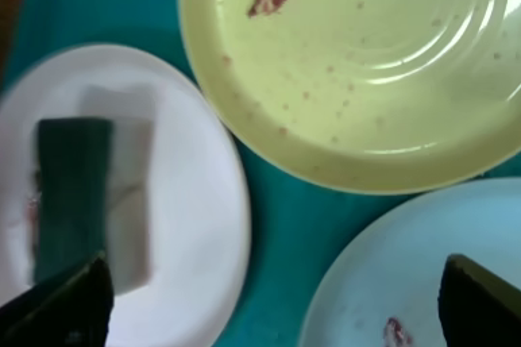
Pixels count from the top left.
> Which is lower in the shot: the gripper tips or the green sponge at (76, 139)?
the gripper tips
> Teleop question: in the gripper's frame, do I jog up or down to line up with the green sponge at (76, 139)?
down
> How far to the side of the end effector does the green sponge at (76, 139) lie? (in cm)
10.5 centimeters to the left
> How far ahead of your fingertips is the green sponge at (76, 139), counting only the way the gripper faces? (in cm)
approximately 13.2 centimeters
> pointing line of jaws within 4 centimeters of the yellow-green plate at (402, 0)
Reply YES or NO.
NO
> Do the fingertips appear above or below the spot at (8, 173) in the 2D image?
below
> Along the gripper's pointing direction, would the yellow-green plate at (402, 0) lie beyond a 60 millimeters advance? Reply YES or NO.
YES
